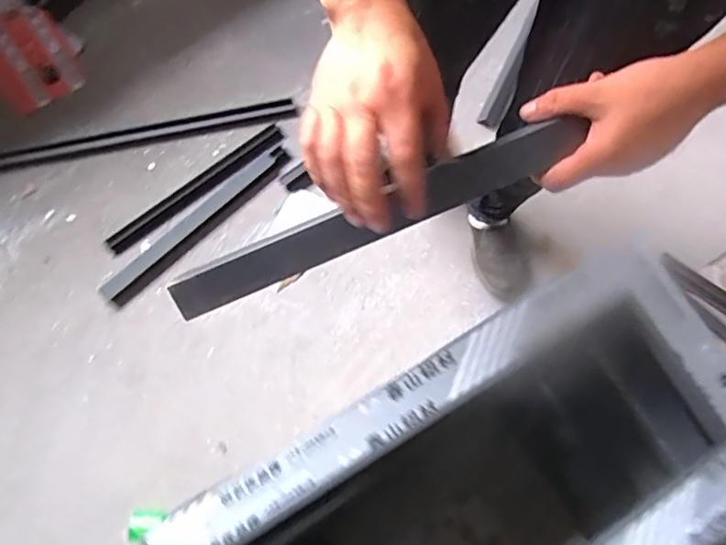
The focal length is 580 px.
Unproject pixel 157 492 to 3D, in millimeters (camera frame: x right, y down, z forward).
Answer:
(-400, 426, 1129)

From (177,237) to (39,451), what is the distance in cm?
49.2

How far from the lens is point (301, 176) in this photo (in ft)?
4.115

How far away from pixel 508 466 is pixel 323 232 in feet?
3.088

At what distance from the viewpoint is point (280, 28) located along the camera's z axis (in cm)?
135.5

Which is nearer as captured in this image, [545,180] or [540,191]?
[545,180]

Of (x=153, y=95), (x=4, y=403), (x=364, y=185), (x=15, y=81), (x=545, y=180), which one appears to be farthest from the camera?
(x=15, y=81)

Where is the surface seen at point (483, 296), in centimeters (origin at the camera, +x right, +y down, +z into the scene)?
(25.1, 5.1, 121.0)

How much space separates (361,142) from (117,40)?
1149 millimetres

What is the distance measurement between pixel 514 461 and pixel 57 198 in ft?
3.660

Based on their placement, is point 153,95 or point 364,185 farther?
point 153,95

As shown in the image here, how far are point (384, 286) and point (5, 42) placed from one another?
37.65 inches

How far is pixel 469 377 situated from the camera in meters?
0.540

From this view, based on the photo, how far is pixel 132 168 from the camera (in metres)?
1.253

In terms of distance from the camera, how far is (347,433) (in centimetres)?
53.4

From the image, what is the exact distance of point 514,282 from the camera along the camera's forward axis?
1218 mm

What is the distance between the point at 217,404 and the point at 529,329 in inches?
30.48

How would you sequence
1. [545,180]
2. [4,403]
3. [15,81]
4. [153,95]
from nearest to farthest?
[545,180] < [4,403] < [153,95] < [15,81]

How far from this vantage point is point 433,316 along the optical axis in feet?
3.934

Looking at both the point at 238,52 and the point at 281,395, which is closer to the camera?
the point at 281,395

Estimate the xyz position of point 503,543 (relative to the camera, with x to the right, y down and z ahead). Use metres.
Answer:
(0.275, 0.530, 1.137)

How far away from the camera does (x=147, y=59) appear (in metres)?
1.311

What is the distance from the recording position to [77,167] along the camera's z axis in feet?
4.094
